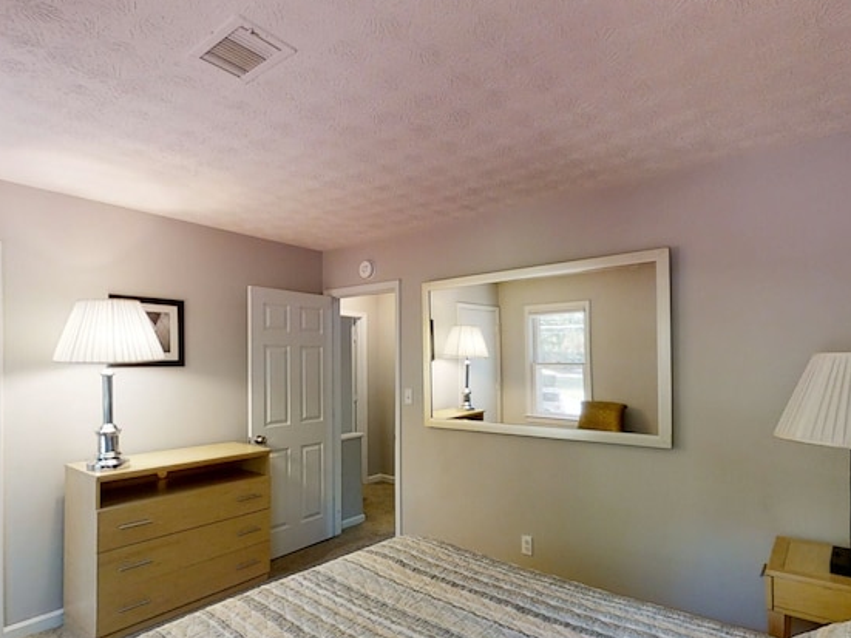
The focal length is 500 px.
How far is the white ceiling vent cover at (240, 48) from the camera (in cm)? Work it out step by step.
Edges: (197, 55), (295, 49)
True size ≈ 29.1 cm
Size in the image = √((295 - 197)² + (55 - 49)²) = 98 px
Depth = focal length × true size / size in the image = 500 × 29.1 / 98 = 148.5 cm
